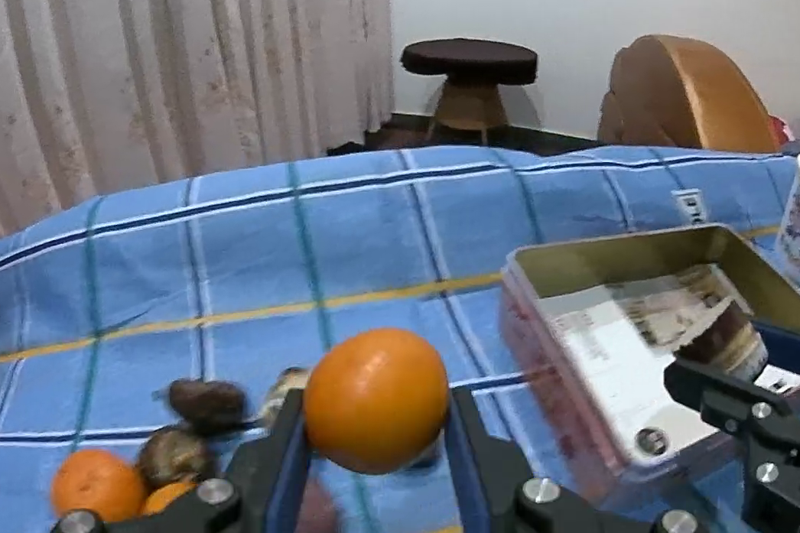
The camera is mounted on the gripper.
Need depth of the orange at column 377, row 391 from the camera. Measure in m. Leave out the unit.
0.098
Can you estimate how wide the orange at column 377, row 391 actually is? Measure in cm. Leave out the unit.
3.4
